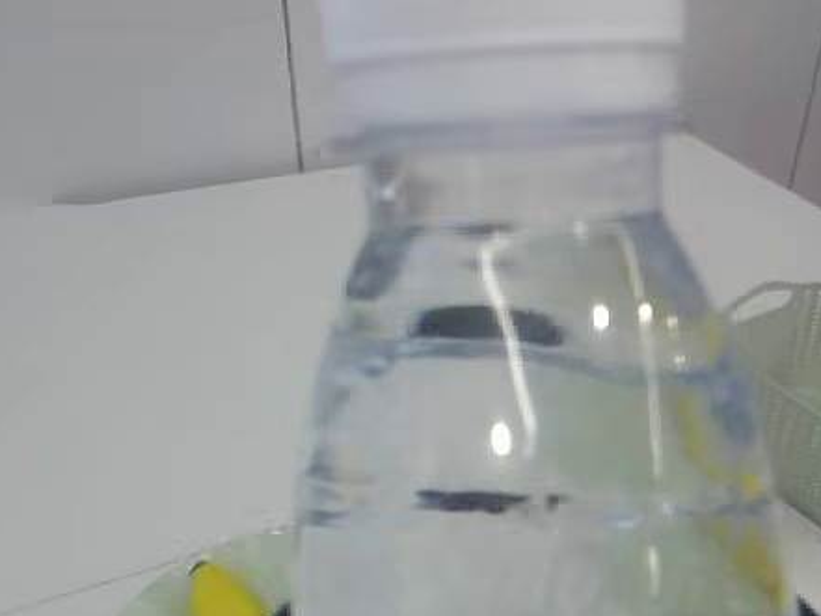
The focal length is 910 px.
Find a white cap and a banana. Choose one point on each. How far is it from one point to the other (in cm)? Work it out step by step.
White cap: at (427, 43), depth ≈ 12.0 cm
Banana: at (228, 615), depth ≈ 49.3 cm
Offset across the image ≈ 22.4 cm
Depth offset = 49.3 − 12.0 = 37.3 cm
Total distance = √(offset across the image² + depth offset²) = √(22.4² + 37.3²) = 43.5 cm
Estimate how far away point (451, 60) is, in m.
0.121
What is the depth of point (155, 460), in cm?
66.5
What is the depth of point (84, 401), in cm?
71.9
